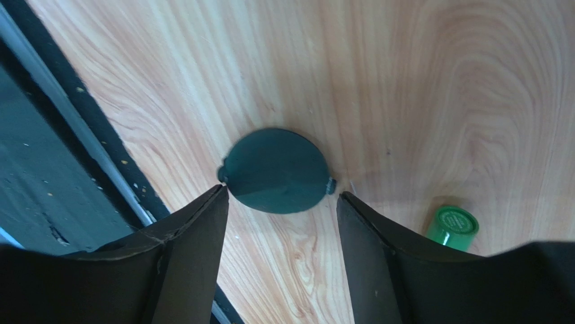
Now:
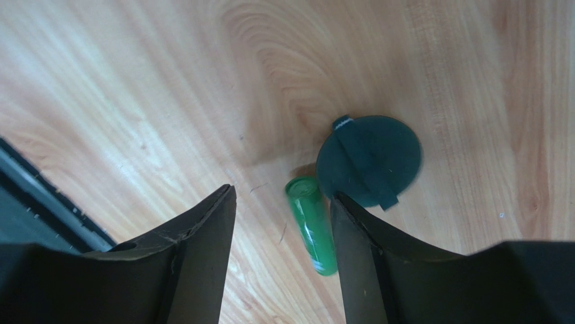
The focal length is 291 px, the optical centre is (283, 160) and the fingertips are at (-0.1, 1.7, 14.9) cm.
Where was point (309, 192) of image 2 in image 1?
[463, 229]
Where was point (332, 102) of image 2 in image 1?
[519, 136]
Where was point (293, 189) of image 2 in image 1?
[443, 219]
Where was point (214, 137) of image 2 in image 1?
[356, 145]
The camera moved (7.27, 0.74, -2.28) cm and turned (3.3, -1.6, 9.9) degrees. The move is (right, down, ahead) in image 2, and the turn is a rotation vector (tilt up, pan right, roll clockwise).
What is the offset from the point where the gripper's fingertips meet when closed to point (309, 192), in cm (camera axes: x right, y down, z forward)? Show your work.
In image 1: (463, 229)
Lens distortion: small
Corrected for the turn = (463, 229) rotated by (-3.3, 1.6, -9.9) degrees = (488, 214)
Disparity in x = 488 − 309 = 179 px
Pixels from centre = 488 − 283 = 205 px
Depth = (focal length × move right − pixels from centre × move ahead) / disparity = (291 × 7.27 − 205 × (-2.28)) / 179 = (2115.57 − (-467.4)) / 179 = 2582.97 / 179 = 14.4 cm
Right of the camera = (x − centre x) × depth / focal length = (309 − 283) × 14.4 / 291 = 1.3 cm
Down from the camera = (y − centre y) × depth / focal length = (192 − 160) × 14.4 / 291 = 1.6 cm
Offset = (right, down, depth) − fingertips = (1.3, 1.6, 14.4) − (-0.1, 1.7, 14.9) = (1.4, -0.1, -0.5) cm
Between the fingers? yes
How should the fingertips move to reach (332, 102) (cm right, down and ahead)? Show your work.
In image 1: (519, 136)
Lens distortion: small
Corrected for the turn = (519, 136) rotated by (-3.3, 1.6, -9.9) degrees = (525, 111)
Disparity in x = 525 − 332 = 193 px
Pixels from centre = 525 − 283 = 242 px
Depth = (focal length × move right − pixels from centre × move ahead) / disparity = (291 × 7.27 − 242 × (-2.28)) / 193 = (2115.57 − (-551.76)) / 193 = 2667.33 / 193 = 13.8 cm
Right of the camera = (x − centre x) × depth / focal length = (332 − 283) × 13.8 / 291 = 2.3 cm
Down from the camera = (y − centre y) × depth / focal length = (102 − 160) × 13.8 / 291 = -2.8 cm
Offset = (right, down, depth) − fingertips = (2.3, -2.8, 13.8) − (-0.1, 1.7, 14.9) = (2.4, -4.5, -1.1) cm
Between the fingers? no
